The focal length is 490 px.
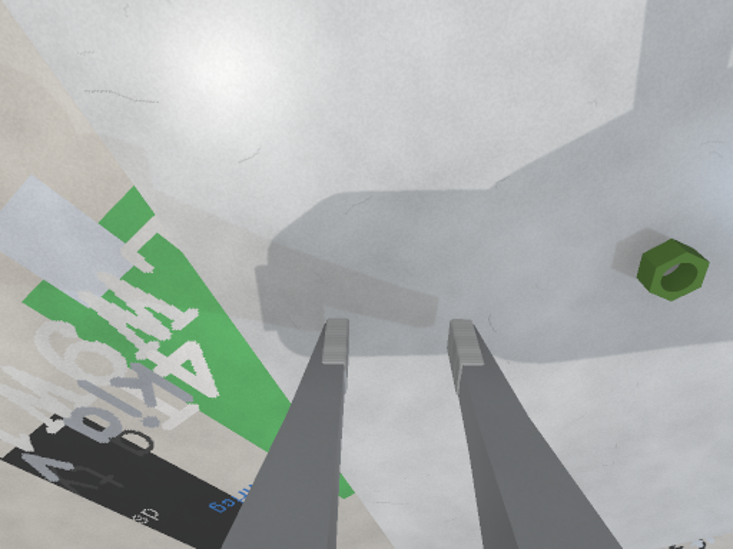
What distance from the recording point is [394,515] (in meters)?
0.233

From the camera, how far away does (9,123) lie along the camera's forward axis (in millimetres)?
126

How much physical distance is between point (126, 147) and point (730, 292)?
0.634 feet

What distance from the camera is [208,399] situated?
0.607 ft

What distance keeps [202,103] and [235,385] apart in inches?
4.01

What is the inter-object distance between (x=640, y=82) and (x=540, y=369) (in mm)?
102

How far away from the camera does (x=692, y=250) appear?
0.150 meters

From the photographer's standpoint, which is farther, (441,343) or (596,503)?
(596,503)

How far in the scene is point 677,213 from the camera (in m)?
0.147

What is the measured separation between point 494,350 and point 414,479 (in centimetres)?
8.0

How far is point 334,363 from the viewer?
5.48 inches

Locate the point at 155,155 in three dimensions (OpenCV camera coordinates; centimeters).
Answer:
(-5.6, -3.2, 13.1)

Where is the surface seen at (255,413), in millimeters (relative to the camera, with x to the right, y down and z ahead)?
(-43, 54, 190)

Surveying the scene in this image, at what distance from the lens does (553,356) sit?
17.9 centimetres

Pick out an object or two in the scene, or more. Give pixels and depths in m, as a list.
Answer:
- nut [677,278]: 0.157 m

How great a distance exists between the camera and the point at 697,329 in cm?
17.4

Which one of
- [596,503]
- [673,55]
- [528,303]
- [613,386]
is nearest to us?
[673,55]

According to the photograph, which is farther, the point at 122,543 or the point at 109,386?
the point at 122,543
